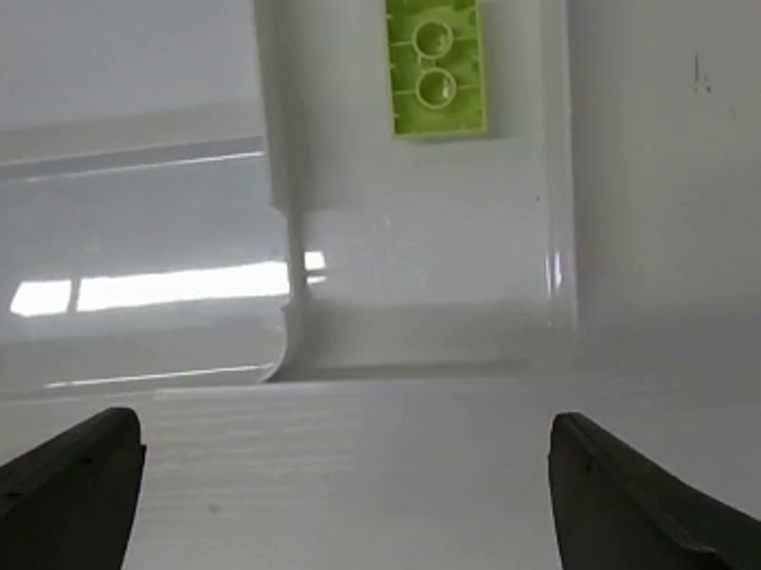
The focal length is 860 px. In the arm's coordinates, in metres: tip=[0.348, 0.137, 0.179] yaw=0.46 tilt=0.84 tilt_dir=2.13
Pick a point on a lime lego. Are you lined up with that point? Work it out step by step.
Lime lego: at (437, 64)
Spot straight below the gripper: (408, 357)
Error right in the image ≈ 0.010 m
Error up in the image ≈ 0.098 m
Image right, in the arm's axes = (cos(yaw), sin(yaw)) = (cos(0.46), sin(0.46)) = (0.896, 0.444)
Image up, in the arm's axes = (-sin(yaw), cos(yaw)) = (-0.444, 0.896)
Move = error right × image right + error up × image up = 0.010 × (0.896, 0.444) + 0.098 × (-0.444, 0.896) = (-0.035, 0.092) m
Target = tip + move = (0.348, 0.137) + (-0.035, 0.092) = (0.313, 0.229) m
Length of the move = √((-0.035)² + 0.092²) = 0.098 m
Lined up (within 0.02 m)? 0.098 ≥ 0.02, so no
